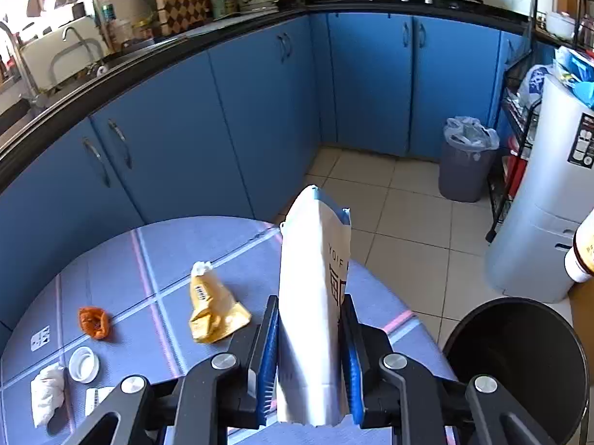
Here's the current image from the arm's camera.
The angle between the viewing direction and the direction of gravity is 46 deg.
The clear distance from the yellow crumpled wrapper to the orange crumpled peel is 10 cm.
